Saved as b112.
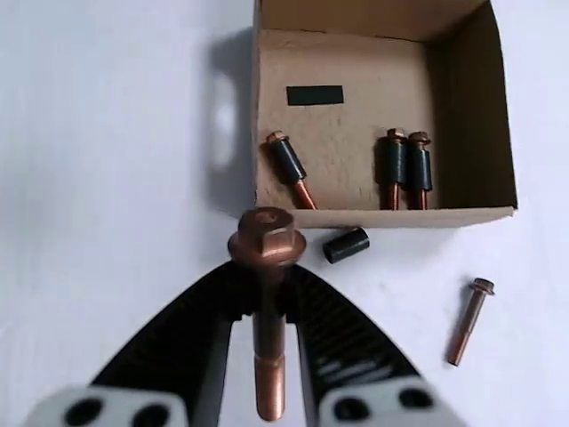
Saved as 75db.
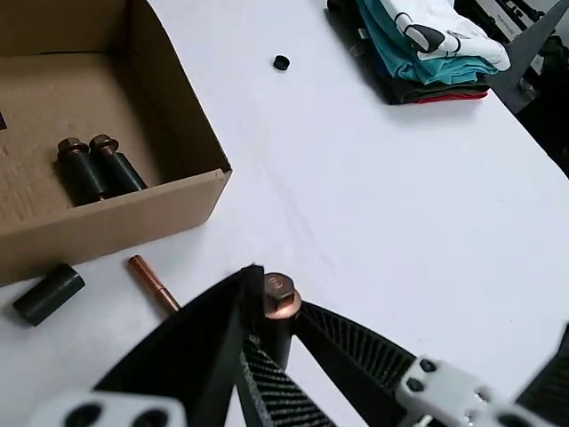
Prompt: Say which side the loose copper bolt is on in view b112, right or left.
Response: right

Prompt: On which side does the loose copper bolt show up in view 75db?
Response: left

